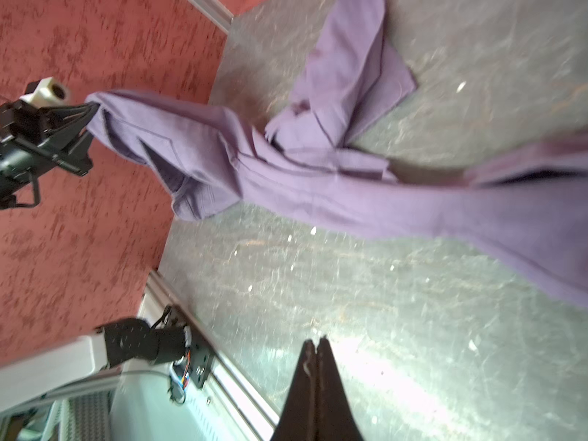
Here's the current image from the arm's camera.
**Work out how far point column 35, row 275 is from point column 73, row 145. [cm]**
38.7 centimeters.

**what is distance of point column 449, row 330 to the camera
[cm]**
22.7 centimeters.

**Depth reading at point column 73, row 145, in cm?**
40.7 centimeters.

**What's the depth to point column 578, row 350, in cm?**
16.9 centimeters.

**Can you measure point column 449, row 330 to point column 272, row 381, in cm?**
25.6 centimeters.

